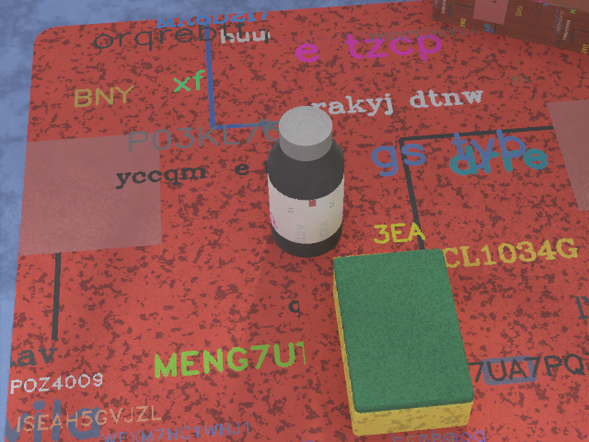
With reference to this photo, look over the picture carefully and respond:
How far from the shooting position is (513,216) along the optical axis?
705mm

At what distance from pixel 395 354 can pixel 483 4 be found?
0.974 feet

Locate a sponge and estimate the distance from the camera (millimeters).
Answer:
(400, 343), 611 millimeters

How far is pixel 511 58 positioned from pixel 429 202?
0.144 meters

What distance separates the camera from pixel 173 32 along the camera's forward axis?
31.88 inches

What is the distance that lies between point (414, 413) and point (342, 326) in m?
0.062

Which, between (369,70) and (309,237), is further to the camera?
(369,70)

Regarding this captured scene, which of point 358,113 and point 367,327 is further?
point 358,113

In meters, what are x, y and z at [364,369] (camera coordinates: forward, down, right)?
(0.602, 0.080, 0.038)

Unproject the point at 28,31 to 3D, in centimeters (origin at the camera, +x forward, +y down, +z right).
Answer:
(81.4, -13.8, -19.3)

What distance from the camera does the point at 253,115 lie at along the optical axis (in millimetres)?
760

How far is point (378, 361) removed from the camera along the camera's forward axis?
60.5cm

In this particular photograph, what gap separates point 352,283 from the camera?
63.6cm

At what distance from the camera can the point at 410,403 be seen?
1.934 feet

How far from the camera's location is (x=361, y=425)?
603mm

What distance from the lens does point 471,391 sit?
0.593 meters

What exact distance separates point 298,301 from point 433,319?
90 millimetres

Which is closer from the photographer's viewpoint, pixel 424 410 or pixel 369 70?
pixel 424 410
